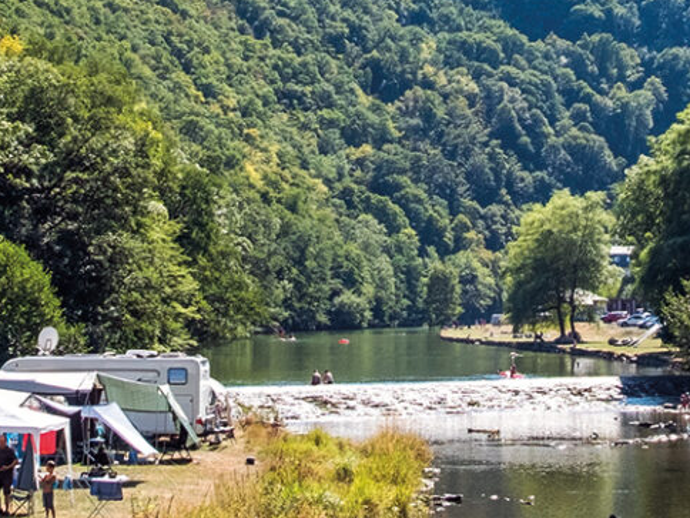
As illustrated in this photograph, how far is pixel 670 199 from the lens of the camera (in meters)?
75.7

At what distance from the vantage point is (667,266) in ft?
239

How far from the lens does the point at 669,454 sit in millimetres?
46510

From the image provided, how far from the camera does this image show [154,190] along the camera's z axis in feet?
220

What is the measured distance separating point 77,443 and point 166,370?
17.3ft

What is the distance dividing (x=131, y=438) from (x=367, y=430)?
1996cm

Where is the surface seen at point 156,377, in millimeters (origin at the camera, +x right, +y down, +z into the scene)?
(-5678, 3562, 39968)

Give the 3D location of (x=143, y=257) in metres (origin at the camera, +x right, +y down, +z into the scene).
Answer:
(-9.39, -0.06, 62.03)

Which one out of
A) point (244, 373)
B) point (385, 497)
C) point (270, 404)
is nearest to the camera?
point (385, 497)

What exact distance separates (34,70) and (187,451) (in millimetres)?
30103

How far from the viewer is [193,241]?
80.1 meters

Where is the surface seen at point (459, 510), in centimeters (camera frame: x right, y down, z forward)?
(304, 665, 3511)

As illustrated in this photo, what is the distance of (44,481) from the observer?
26787mm

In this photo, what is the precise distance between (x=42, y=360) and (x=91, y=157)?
2392cm

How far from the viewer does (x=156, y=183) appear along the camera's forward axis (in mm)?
72703

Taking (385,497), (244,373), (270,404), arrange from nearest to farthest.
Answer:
(385,497), (270,404), (244,373)

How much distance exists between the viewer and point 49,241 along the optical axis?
6001 centimetres

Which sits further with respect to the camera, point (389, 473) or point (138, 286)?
point (138, 286)

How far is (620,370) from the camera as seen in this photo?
79550mm

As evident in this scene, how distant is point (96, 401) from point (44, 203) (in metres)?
26.5

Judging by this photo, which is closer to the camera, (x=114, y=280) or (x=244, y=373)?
(x=114, y=280)

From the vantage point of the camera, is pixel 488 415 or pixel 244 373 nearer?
pixel 488 415

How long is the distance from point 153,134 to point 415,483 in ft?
140
